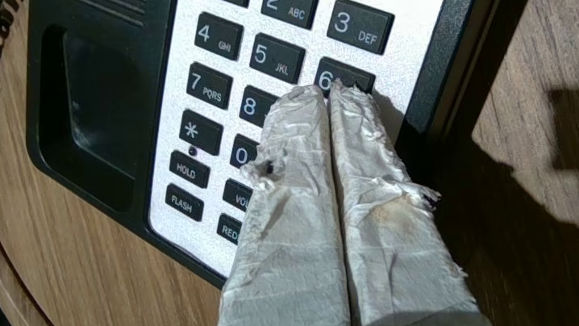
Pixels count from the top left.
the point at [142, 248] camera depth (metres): 0.234
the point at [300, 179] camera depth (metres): 0.094
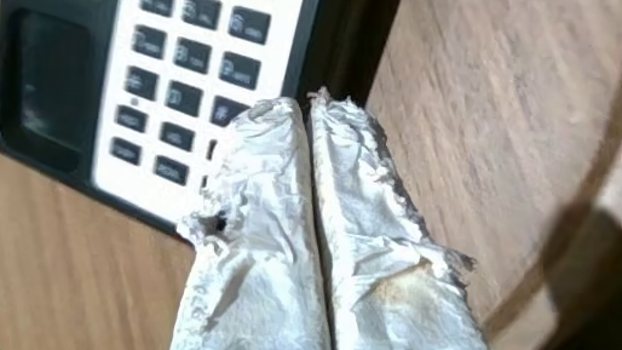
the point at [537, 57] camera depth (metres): 0.248
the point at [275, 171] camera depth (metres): 0.101
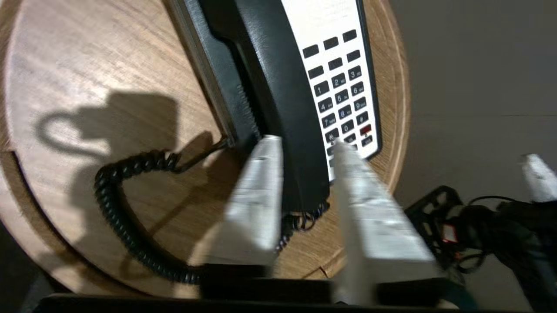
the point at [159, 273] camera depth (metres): 0.239
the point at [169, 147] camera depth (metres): 0.239
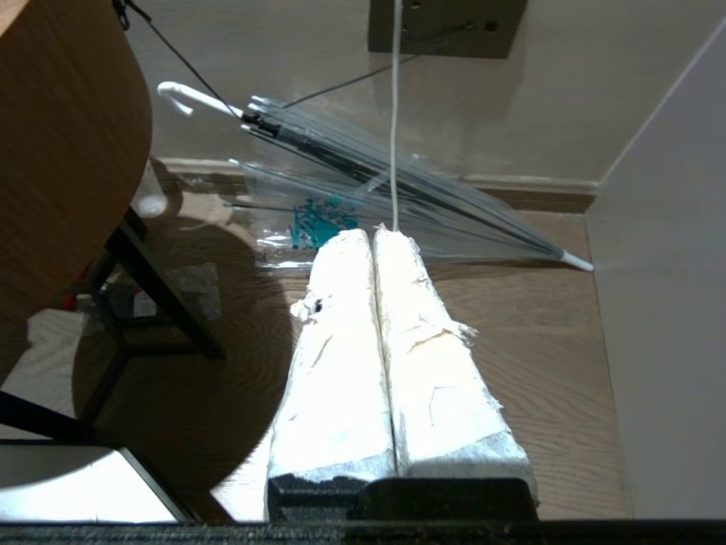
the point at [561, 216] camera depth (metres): 0.859
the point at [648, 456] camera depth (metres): 0.627
